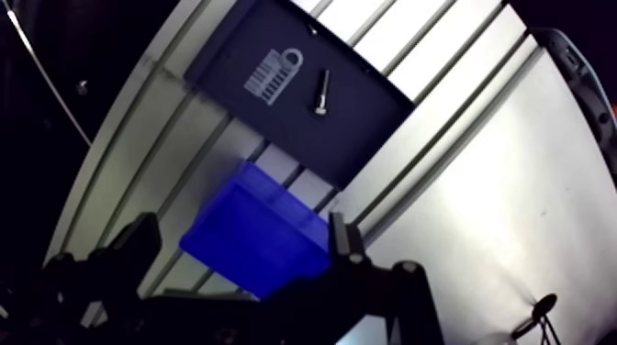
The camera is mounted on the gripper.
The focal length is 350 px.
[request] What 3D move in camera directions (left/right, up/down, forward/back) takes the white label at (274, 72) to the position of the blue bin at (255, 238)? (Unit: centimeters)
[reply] Left: 3.0 centimetres / down: 18.4 centimetres / forward: 8.2 centimetres.
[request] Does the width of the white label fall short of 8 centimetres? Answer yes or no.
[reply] Yes.
